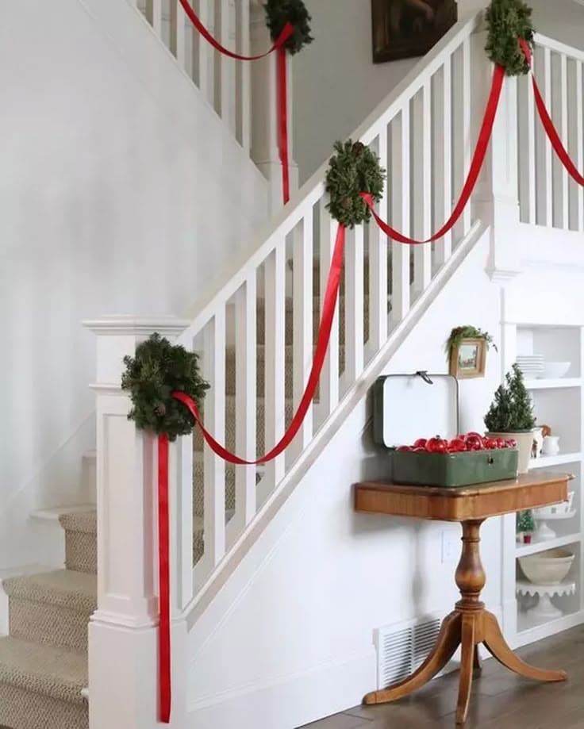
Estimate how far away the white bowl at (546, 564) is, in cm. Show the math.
Edges: (519, 569), (575, 557)
Actual size ~ 24.8 cm
Size in the image = sqrt((575 - 519)**2 + (569 - 557)**2) = 57 px
Focal length ~ 1210 px
Depth = focal length * actual size / size in the image = 1210 * 24.8 / 57 = 526.5 cm
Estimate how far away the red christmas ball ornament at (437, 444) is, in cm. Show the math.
Edges: (426, 444), (448, 444)
Actual size ~ 7.6 cm
Size in the image = 448 - 426 = 22 px
Depth = focal length * actual size / size in the image = 1210 * 7.6 / 22 = 418.0 cm
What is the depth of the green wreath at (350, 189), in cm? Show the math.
Edges: (350, 138), (350, 229)
Actual size ~ 30.8 cm
Size in the image = 229 - 138 = 91 px
Depth = focal length * actual size / size in the image = 1210 * 30.8 / 91 = 409.5 cm
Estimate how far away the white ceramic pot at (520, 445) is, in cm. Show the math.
Edges: (486, 434), (534, 434)
Actual size ~ 18.3 cm
Size in the image = 534 - 486 = 48 px
Depth = focal length * actual size / size in the image = 1210 * 18.3 / 48 = 461.3 cm
